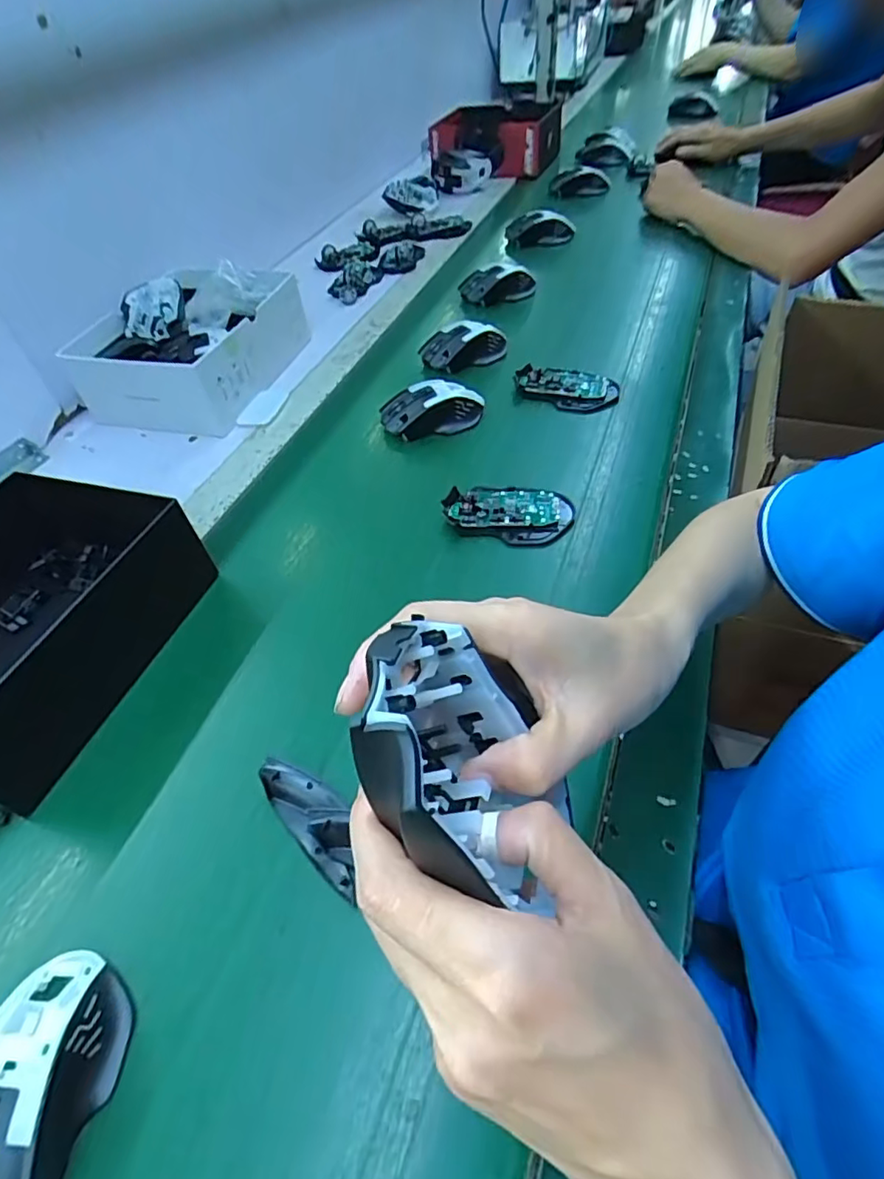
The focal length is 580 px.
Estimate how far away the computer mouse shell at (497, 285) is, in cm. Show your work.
Endpoints: (458, 291), (534, 278)
Actual span ≈ 10.5 cm
Span in the image = √((534 - 458)² + (291 - 278)²) = 77 px
Depth = focal length · actual span / span in the image = 580 · 10.5 / 77 = 79.1 cm
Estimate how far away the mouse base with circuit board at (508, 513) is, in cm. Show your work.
Endpoints: (441, 509), (574, 522)
Actual span ≈ 11.9 cm
Span in the image = √((574 - 441)² + (522 - 509)²) = 134 px
Depth = focal length · actual span / span in the image = 580 · 11.9 / 134 = 51.5 cm
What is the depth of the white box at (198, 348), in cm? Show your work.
Endpoints: (62, 350), (303, 348)
Actual span ≈ 29.0 cm
Span in the image = √((303 - 62)² + (350 - 348)²) = 241 px
Depth = focal length · actual span / span in the image = 580 · 29.0 / 241 = 69.8 cm
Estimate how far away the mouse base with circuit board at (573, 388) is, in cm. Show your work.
Endpoints: (514, 382), (620, 396)
Actual span ≈ 11.7 cm
Span in the image = √((620 - 514)² + (396 - 382)²) = 107 px
Depth = focal length · actual span / span in the image = 580 · 11.7 / 107 = 63.4 cm
